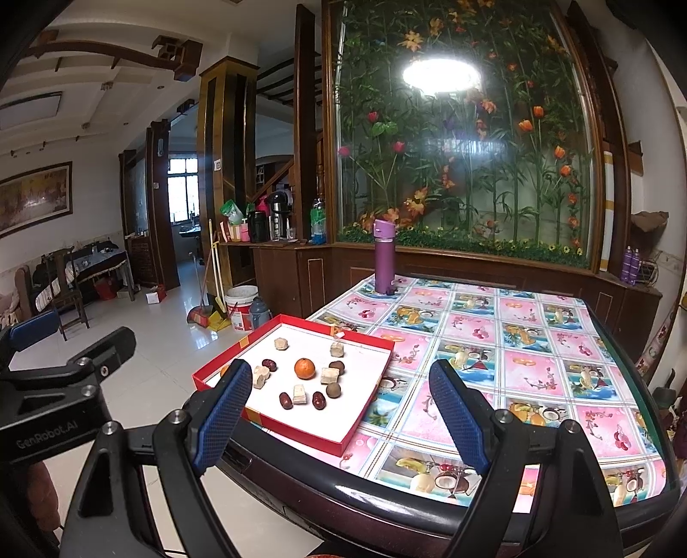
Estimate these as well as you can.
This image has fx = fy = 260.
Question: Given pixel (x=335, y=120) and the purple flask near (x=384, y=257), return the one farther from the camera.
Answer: Pixel (x=335, y=120) is more distant.

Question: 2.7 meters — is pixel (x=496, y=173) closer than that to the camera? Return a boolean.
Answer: true

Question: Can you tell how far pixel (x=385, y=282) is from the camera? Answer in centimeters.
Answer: Close to 78.9 centimeters.

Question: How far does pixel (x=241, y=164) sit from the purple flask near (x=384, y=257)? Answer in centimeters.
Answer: That's roughly 197.8 centimeters.

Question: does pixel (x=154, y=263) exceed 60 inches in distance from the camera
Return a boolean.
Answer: true

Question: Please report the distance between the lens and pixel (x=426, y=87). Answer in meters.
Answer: Pixel (x=426, y=87) sits about 1.222 meters away.

